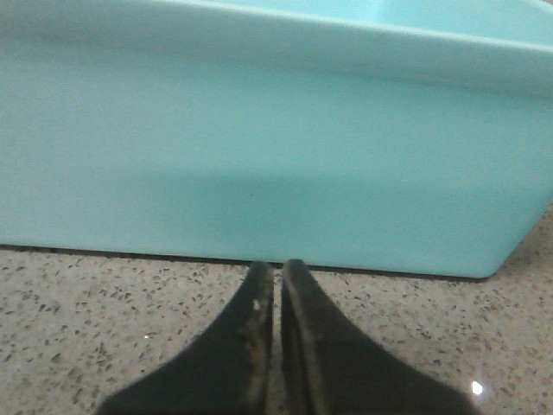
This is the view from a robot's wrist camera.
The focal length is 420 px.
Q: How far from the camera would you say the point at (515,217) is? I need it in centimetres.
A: 16.2 centimetres
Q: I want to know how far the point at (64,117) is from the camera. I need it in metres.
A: 0.132 metres
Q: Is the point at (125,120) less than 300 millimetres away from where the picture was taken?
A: Yes
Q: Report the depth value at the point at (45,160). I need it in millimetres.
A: 143 millimetres
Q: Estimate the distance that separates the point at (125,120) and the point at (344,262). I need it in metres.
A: 0.102 metres
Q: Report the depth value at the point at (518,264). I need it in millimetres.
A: 205 millimetres
